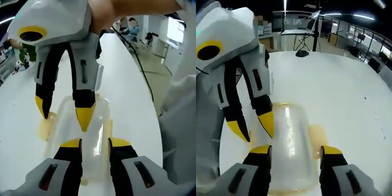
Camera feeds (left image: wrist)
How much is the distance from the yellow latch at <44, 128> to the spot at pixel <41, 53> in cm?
13.1 centimeters
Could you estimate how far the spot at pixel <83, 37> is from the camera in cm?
7.2 centimeters
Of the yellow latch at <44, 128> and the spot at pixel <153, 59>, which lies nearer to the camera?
The yellow latch at <44, 128>
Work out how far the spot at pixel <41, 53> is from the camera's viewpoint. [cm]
9.4 centimeters
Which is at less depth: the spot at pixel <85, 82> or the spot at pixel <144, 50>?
The spot at pixel <85, 82>
